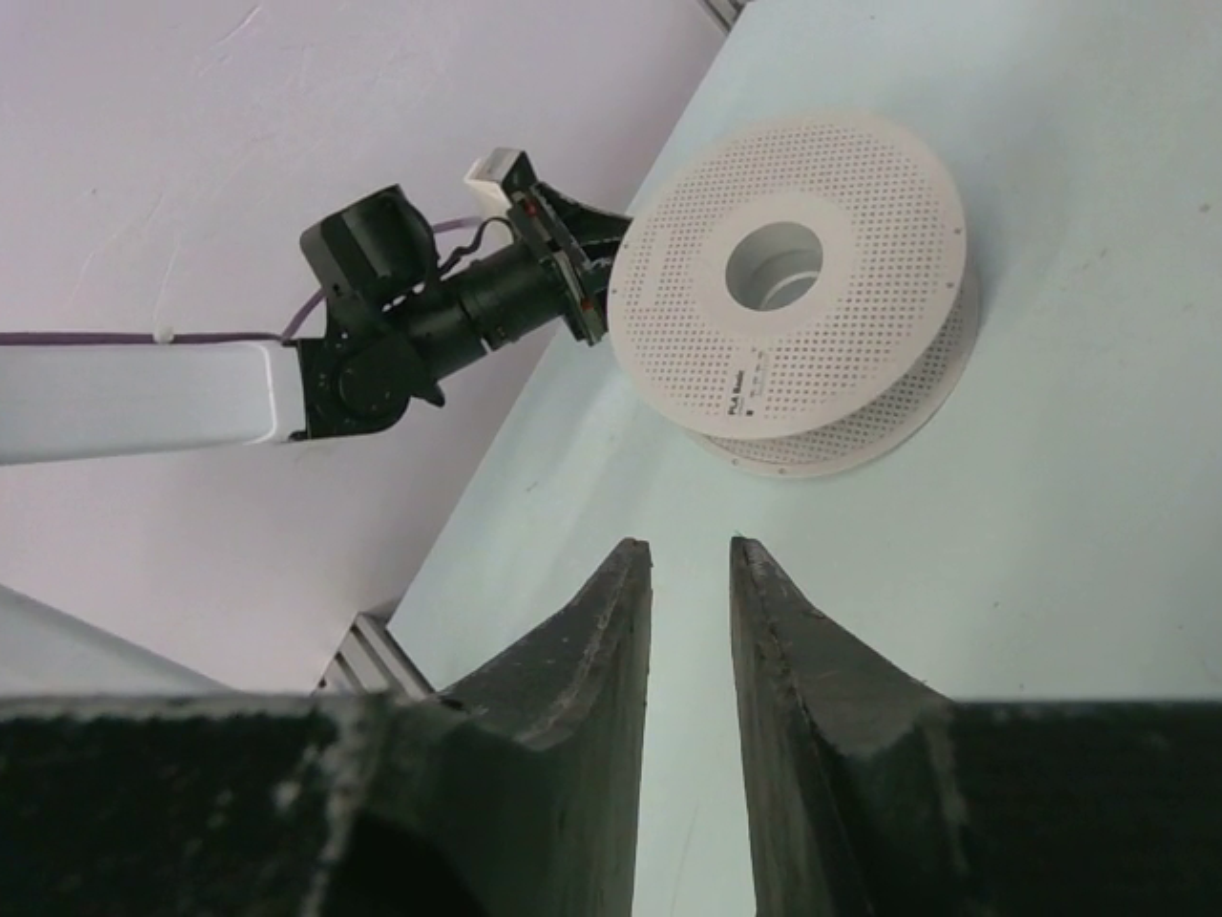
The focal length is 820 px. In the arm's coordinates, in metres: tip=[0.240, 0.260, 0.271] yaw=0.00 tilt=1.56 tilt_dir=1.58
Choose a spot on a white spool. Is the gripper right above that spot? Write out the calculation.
White spool: pixel (795, 323)
Spot straight below the gripper: (1149, 829)
Error right in the picture ≈ -0.073 m
Error up in the picture ≈ 0.252 m
Picture right, in the arm's axes = (cos(yaw), sin(yaw)) = (cos(0.00), sin(0.00)) = (1.000, 0.000)
Picture up, in the arm's axes = (-sin(yaw), cos(yaw)) = (0.000, 1.000)
Move = error right * picture right + error up * picture up = -0.073 * (1.000, 0.000) + 0.252 * (0.000, 1.000) = (-0.073, 0.252) m
New position = tip + move = (0.240, 0.260) + (-0.073, 0.252) = (0.167, 0.512) m
Length of the move = sqrt((-0.073)^2 + 0.252^2) = 0.262 m
Lined up (within 0.02 m)? 0.262 >= 0.02, so no
